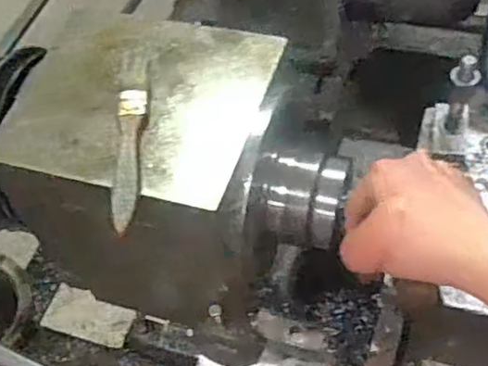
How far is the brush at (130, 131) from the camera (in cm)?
43.1
